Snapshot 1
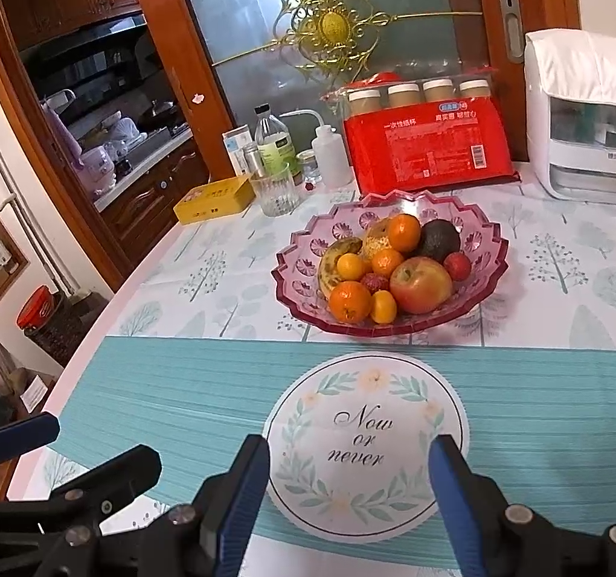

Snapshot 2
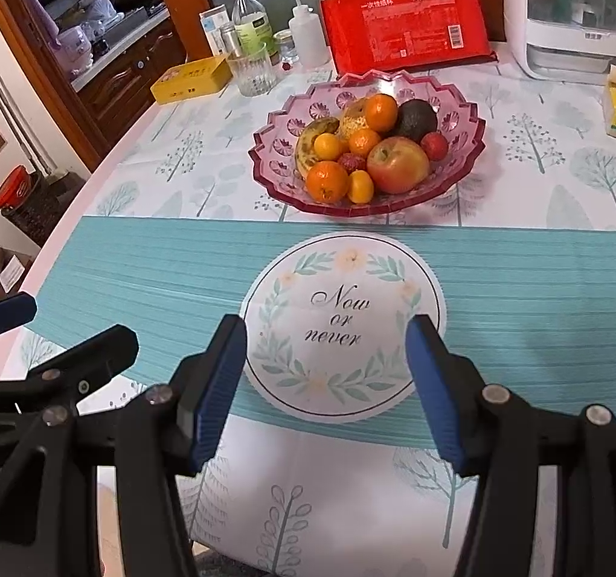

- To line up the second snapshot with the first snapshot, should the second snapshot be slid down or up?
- down
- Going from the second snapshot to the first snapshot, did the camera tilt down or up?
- up
